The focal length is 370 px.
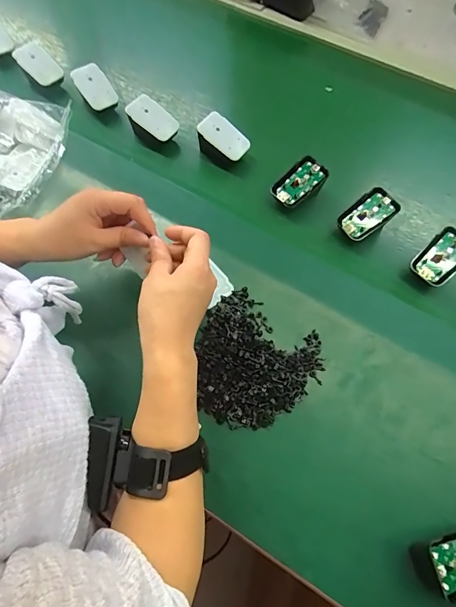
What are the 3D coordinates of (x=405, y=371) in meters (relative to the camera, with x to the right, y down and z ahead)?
(0.190, 0.073, 0.397)

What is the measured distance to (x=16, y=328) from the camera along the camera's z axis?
0.257 m

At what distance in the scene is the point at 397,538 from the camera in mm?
337

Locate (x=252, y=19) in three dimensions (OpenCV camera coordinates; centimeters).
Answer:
(4.2, -47.9, 62.6)

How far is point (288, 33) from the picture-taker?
0.599 meters

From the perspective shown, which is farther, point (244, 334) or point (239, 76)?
point (239, 76)

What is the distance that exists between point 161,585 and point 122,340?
225mm

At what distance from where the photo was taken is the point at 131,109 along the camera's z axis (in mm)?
492

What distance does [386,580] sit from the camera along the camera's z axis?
324 mm

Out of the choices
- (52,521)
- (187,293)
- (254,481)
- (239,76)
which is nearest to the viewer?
(52,521)

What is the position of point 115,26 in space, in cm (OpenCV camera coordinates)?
(-23.7, -58.5, 78.4)

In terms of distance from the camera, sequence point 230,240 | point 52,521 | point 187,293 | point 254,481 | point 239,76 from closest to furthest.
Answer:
point 52,521
point 187,293
point 254,481
point 230,240
point 239,76

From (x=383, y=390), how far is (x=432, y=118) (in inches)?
18.10

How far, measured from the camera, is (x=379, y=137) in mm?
653

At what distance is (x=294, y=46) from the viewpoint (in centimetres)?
60.3

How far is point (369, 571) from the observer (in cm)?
32.5

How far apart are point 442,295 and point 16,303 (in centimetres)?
45.5

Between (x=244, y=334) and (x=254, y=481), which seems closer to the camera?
(x=254, y=481)

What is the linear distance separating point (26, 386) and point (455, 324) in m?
0.435

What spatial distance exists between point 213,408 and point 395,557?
0.207 metres

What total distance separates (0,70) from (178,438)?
0.627 meters

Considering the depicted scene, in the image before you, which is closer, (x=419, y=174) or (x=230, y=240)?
(x=230, y=240)

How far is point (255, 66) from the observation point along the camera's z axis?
2.216 ft
